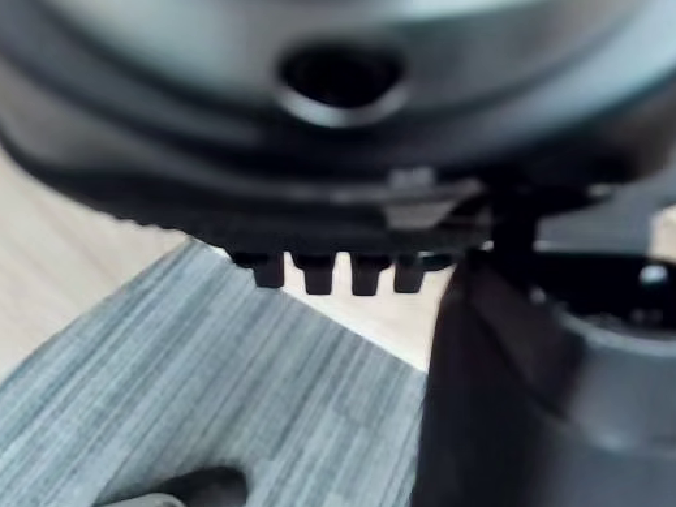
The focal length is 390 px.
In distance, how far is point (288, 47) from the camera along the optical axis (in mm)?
51

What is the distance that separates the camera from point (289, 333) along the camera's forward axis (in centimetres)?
62.3

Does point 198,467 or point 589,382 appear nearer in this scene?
point 589,382

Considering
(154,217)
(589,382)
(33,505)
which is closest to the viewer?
(589,382)

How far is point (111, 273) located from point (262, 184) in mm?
597

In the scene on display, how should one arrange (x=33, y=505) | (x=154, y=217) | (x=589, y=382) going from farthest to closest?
(x=33, y=505), (x=154, y=217), (x=589, y=382)

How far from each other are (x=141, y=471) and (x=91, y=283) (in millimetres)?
264

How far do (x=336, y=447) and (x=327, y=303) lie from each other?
0.223m

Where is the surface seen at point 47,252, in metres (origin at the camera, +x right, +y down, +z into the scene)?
(-0.324, 0.000, 0.443)

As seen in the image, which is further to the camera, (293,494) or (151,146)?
(293,494)

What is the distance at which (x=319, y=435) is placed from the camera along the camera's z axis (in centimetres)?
55.8

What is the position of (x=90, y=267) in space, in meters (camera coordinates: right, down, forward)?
(-0.325, 0.021, 0.519)

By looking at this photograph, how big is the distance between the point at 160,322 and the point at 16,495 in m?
0.274

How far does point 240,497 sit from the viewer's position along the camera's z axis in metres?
0.500

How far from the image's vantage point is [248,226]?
65mm

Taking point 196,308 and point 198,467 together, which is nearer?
point 198,467

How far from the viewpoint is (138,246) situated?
57.8 centimetres

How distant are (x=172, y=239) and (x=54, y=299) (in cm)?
18.7

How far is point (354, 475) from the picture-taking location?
0.541m

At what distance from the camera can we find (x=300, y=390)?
1.917ft

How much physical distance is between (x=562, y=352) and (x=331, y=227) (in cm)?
3.7

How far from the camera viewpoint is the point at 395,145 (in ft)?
0.173

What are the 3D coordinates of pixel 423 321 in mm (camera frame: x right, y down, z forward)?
(139, 112, 618)
